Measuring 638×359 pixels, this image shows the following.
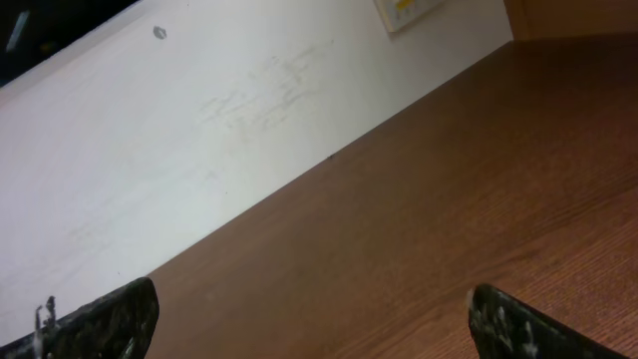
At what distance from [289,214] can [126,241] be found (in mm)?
332

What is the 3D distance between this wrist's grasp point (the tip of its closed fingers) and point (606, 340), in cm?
21.7

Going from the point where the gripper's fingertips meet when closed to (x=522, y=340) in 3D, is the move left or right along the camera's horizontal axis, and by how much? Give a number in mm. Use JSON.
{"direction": "right", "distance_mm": 46}

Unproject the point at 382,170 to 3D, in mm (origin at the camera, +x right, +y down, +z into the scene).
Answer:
(103, -13, 508)

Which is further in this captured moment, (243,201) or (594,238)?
(243,201)

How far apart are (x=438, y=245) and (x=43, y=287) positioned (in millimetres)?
707

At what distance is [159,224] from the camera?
0.616 metres

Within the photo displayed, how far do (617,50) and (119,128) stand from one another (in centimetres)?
76.7

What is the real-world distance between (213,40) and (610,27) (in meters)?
0.625

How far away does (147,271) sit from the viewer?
0.641 meters

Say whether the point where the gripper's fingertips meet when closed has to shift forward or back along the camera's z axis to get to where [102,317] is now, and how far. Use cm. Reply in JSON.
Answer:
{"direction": "back", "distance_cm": 2.4}

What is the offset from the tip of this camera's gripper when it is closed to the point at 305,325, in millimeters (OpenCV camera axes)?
(-11, 115, 235)

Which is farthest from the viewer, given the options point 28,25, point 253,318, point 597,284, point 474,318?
point 28,25

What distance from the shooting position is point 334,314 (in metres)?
0.323

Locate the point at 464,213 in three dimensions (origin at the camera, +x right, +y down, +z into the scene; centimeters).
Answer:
(15.8, 3.8, 34.4)

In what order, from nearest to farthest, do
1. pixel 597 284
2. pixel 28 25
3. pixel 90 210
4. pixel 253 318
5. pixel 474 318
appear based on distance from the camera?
1. pixel 474 318
2. pixel 597 284
3. pixel 253 318
4. pixel 28 25
5. pixel 90 210

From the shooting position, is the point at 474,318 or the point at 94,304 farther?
the point at 474,318

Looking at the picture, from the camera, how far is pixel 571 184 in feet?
0.999

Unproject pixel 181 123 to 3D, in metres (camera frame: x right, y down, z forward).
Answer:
(-0.236, -0.097, 0.568)

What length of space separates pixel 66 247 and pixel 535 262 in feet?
2.362

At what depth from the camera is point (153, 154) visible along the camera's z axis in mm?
572

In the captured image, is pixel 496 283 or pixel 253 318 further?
pixel 253 318

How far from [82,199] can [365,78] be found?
0.561m

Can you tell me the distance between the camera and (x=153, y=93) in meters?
0.542

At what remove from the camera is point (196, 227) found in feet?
2.086

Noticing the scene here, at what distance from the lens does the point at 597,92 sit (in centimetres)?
39.7

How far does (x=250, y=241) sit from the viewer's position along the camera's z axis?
53.4cm
